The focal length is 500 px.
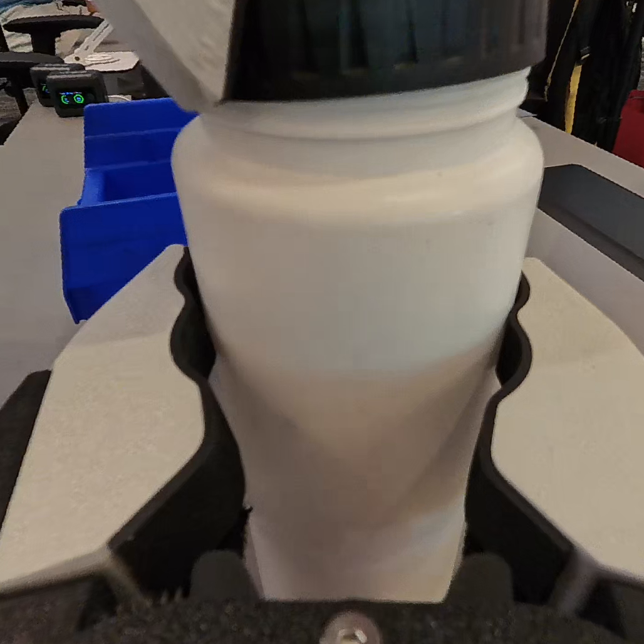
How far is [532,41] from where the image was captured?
0.220 ft

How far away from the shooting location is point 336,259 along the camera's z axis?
0.076 m

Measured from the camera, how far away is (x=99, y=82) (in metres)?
0.778

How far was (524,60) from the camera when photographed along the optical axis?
0.067m

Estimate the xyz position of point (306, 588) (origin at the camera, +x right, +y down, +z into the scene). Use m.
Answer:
(-0.003, 0.072, 0.143)

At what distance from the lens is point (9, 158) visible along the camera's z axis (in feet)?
2.021

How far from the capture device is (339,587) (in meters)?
0.137

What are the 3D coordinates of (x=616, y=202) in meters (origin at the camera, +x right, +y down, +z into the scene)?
(0.301, -0.123, 0.485)

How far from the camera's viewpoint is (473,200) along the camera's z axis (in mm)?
73

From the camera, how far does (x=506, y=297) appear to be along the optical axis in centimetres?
9.5

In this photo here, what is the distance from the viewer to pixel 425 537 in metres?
0.126

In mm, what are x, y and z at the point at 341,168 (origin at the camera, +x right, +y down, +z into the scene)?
(3, -22, 70)
